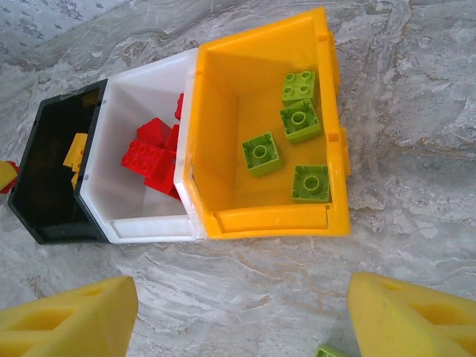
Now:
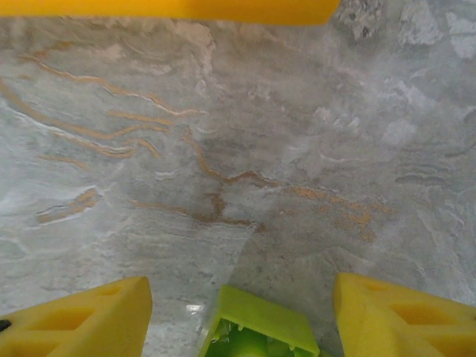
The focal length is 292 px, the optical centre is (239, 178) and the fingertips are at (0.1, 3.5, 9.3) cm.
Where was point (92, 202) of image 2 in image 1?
[267, 301]
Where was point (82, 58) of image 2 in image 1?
[266, 244]
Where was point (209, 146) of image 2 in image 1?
[314, 278]
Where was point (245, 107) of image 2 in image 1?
[329, 261]
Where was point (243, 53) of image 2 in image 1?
[326, 240]
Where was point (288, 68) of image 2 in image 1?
[345, 245]
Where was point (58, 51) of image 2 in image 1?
[257, 241]
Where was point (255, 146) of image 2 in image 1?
[334, 279]
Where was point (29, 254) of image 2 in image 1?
[241, 322]
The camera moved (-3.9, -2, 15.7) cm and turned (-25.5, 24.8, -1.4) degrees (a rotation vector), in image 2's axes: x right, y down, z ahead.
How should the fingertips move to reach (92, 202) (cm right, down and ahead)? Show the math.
Same point in image 1: (267, 301)
Lens distortion: small
With the camera's turn undone = (267, 301) rotated by (25.5, -24.8, 1.4) degrees = (136, 164)
Disparity in x = 136 − 92 = 44 px
Pixels from centre = 136 − 239 = -103 px
Depth = (focal length × move right − pixels from centre × move ahead) ÷ disparity = (292 × (-3.9) − (-103) × 15.7) ÷ 44 = (-1138.8 − (-1617.1)) ÷ 44 = 478.3 ÷ 44 = 10.9 cm
Right of the camera = (x − centre x) × depth ÷ focal length = (92 − 239) × 10.9 ÷ 292 = -5.5 cm
Down from the camera = (y − centre y) × depth ÷ focal length = (202 − 178) × 10.9 ÷ 292 = 0.9 cm
From the fingertips = (right, down, depth) − fingertips = (-5.5, 0.9, 10.9) − (0.1, 3.5, 9.3) = (-5.6, -2.6, 1.6) cm
If I closed now, would that point be between the fingertips? no
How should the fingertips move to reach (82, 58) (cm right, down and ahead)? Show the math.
Same point in image 1: (266, 244)
Lens distortion: too large to triangulate
Depth by eye ≈ 9.8 cm
Right of the camera = (x − centre x) × depth ÷ focal length = (82 − 239) × 9.8 ÷ 292 = -5.3 cm
Down from the camera = (y − centre y) × depth ÷ focal length = (58 − 178) × 9.8 ÷ 292 = -4.0 cm
From the fingertips = (right, down, depth) − fingertips = (-5.3, -4.0, 9.8) − (0.1, 3.5, 9.3) = (-5.4, -7.5, 0.5) cm
If I closed now, would that point be between the fingertips? no
